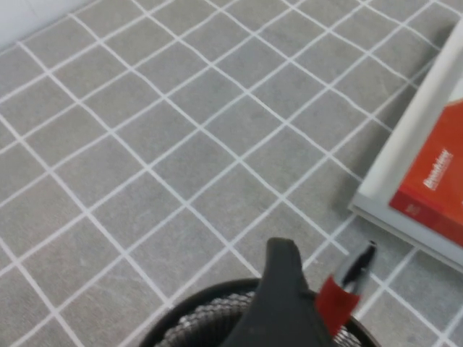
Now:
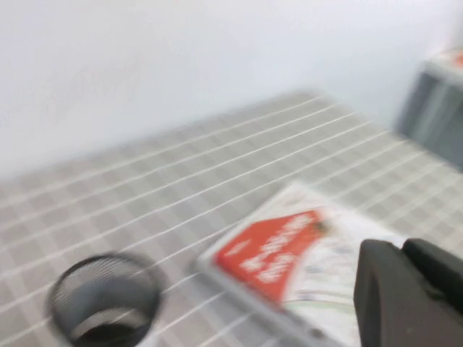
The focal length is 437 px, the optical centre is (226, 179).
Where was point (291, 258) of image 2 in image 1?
out of view
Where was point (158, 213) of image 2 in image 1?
[249, 99]
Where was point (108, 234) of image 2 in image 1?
[173, 153]
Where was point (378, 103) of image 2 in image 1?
out of view
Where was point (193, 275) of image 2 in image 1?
[350, 220]
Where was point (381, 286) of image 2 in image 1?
on the gripper
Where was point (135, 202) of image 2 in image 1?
[204, 82]
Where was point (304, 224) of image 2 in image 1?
out of view
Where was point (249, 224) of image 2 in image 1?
[442, 109]
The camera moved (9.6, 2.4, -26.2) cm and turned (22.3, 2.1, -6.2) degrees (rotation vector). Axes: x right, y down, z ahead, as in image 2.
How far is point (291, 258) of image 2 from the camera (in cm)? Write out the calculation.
Same point in image 1: out of view, so can't triangulate
Estimated depth ≈ 49.8 cm
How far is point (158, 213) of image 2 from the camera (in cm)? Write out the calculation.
Same point in image 1: (249, 99)
Lens distortion: small
With the camera's turn undone = (249, 99) rotated by (-22.3, -2.1, 6.2) degrees = (232, 273)
Shift in x = 232 - 158 = 74 px
Pixels from centre = 232 - 226 = 6 px
Depth = (focal length * move right - pixels from centre * move ahead) / shift = (437 * 9.6 - 6 * (-26.2)) / 74 = (4195.2 - (-157.2)) / 74 = 4352.4 / 74 = 58.8 cm
